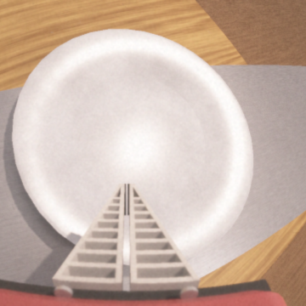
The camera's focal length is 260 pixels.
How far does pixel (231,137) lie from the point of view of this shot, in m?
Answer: 0.255
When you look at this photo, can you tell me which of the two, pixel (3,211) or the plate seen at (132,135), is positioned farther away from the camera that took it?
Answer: plate seen at (132,135)
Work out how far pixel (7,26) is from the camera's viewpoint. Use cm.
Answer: 21.9
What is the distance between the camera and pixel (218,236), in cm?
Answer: 20.6
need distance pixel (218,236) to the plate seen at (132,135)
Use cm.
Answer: 11.6
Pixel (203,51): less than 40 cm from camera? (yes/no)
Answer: Yes
